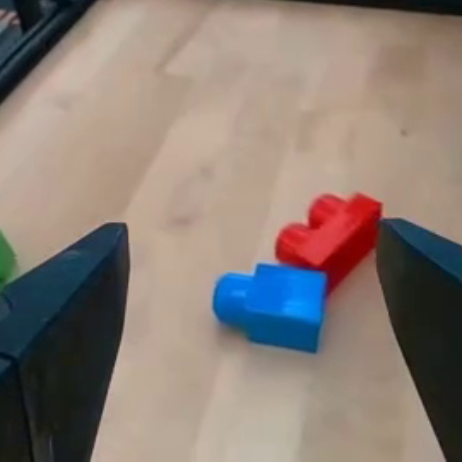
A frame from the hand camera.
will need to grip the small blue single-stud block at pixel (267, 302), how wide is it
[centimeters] 5.8
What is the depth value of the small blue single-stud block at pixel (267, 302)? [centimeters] 28.9
